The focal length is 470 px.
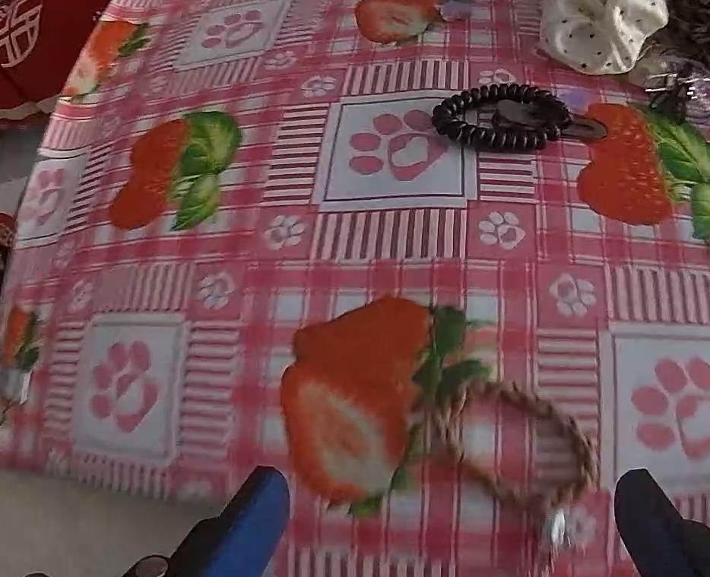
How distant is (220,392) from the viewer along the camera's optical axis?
0.197 metres

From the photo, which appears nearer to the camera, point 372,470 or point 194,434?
point 372,470

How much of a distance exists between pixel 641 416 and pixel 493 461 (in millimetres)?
63

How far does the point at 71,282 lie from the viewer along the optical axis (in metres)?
0.245

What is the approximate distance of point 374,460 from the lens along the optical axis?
0.567ft

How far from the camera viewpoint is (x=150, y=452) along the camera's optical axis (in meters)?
0.195

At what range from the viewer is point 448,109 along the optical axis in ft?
0.698

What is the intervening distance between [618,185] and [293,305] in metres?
0.159

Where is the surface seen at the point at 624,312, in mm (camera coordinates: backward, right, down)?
(-171, 110, 8)

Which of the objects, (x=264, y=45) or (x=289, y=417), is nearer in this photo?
(x=289, y=417)

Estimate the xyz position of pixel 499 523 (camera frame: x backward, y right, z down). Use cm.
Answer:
(-15.4, 5.2, 8.8)

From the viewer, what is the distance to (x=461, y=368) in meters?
0.178

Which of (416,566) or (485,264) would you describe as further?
(485,264)

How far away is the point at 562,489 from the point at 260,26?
1.075 ft

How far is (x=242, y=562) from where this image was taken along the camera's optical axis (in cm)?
8.6

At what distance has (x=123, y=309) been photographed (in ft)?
0.741

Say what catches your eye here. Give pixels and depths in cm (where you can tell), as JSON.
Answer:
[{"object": "leopard scrunchie", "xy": [709, 12], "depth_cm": 18.3}, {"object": "grey tray", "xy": [63, 547]}, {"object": "white scrunchie", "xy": [596, 16], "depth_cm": 20.1}, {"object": "brown braided bracelet", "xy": [520, 442]}, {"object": "black coil tie", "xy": [501, 118]}]

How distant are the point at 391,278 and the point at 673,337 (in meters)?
0.124
